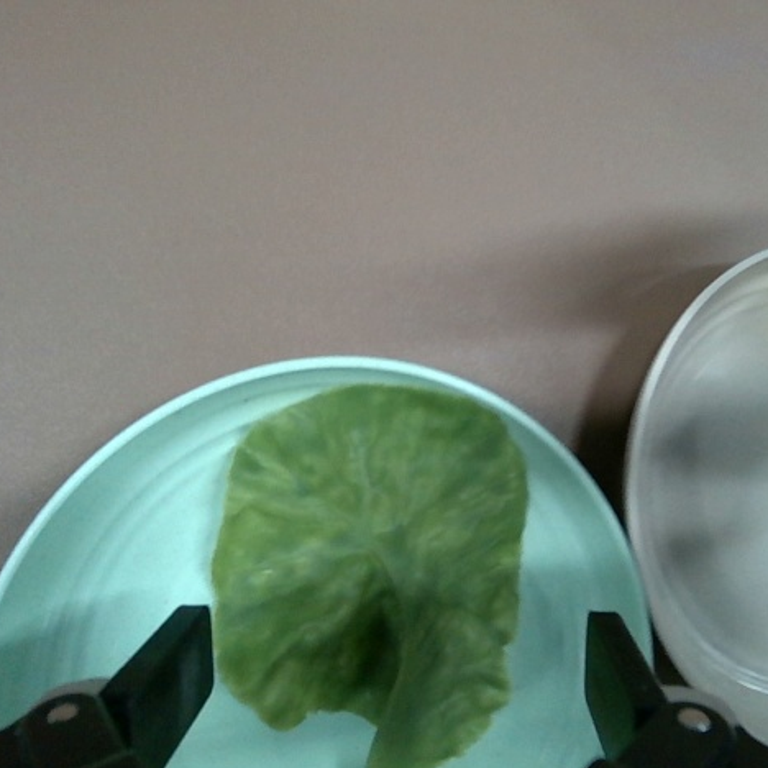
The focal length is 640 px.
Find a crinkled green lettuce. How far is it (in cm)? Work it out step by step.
Location: (371, 560)
Opposite edges: (354, 715), (382, 384)
Apparent size = sqrt((382 - 354)^2 + (715 - 384)^2) = 332 px
Physical size ≈ 10.6 cm
Depth = focal length * physical size / apparent size = 640 * 10.6 / 332 = 20.4 cm
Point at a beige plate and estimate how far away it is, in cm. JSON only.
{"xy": [763, 560], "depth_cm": 26.1}
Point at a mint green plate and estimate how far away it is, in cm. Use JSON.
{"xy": [99, 483], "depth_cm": 18.1}
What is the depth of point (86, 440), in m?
0.20
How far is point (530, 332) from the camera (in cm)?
24.0
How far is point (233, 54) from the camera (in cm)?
21.8
